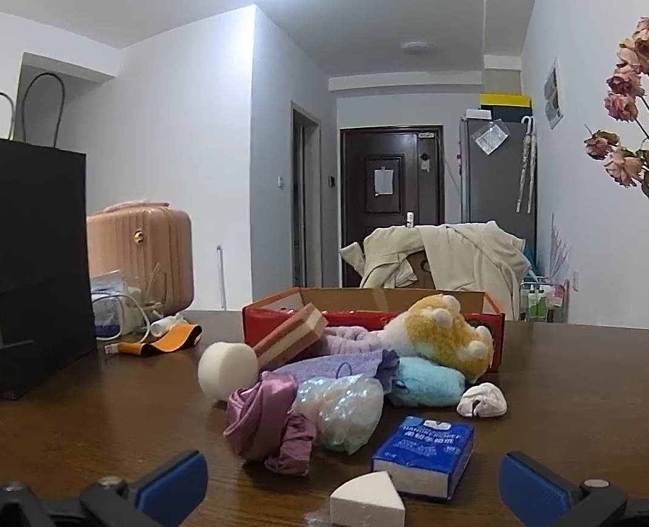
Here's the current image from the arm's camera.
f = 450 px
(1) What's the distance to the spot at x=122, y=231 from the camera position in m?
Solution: 0.85
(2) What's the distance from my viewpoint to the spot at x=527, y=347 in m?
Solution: 0.61
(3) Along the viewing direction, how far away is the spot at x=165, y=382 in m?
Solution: 0.50
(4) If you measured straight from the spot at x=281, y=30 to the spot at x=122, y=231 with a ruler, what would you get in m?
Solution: 3.32
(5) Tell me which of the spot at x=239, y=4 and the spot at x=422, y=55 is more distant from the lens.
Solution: spot at x=422, y=55
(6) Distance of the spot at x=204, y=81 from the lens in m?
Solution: 3.17
